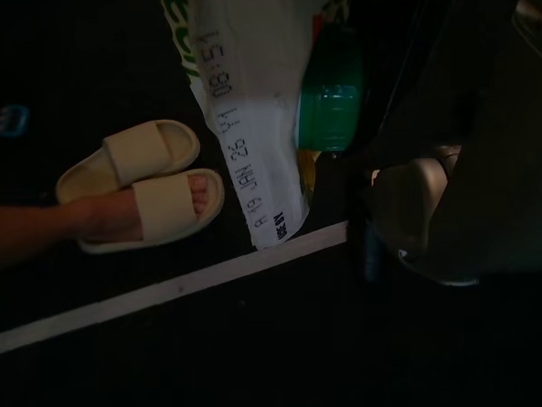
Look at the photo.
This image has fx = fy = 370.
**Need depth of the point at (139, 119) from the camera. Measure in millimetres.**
553 millimetres.

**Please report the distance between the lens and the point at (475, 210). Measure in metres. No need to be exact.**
0.24 metres.

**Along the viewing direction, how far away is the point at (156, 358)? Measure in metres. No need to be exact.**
0.55 metres.

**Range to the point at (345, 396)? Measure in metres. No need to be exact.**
0.54 metres.

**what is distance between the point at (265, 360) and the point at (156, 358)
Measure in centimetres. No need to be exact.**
16 centimetres.

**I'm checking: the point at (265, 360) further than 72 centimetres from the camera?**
Nope.

